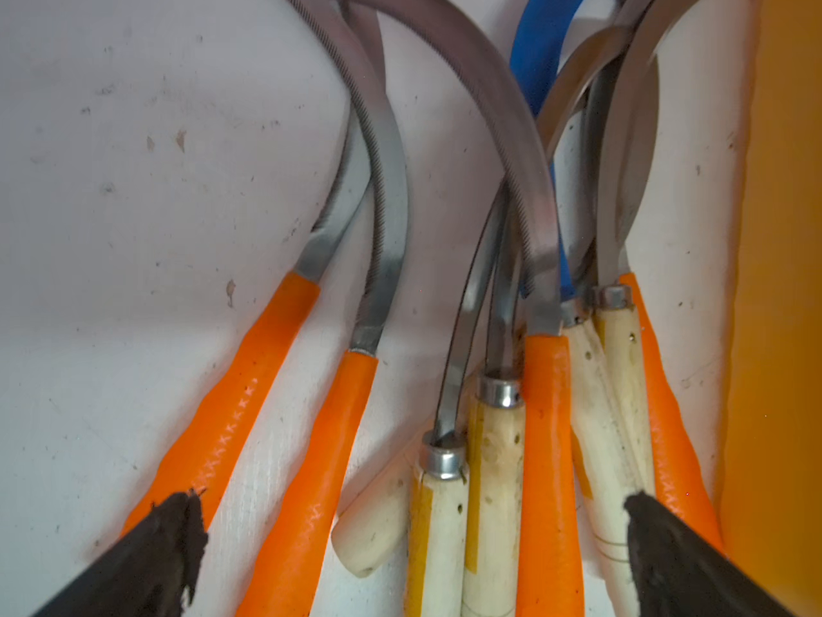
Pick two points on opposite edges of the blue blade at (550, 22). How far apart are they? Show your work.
Physical span ≈ 2.1 cm
Endpoints: (524, 10), (568, 31)
Apparent span = √((568 - 524)² + (31 - 10)²) = 49 px
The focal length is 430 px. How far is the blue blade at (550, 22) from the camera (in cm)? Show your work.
Distance from the camera = focal length · physical span / apparent span = 430 · 2.1 / 49 = 18.4 cm
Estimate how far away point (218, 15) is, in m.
0.185
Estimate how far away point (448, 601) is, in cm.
15.7
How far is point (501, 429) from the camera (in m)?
0.159
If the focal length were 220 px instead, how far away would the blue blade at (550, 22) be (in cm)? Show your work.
Distance from the camera = focal length · physical span / apparent span = 220 · 2.1 / 49 = 9.4 cm
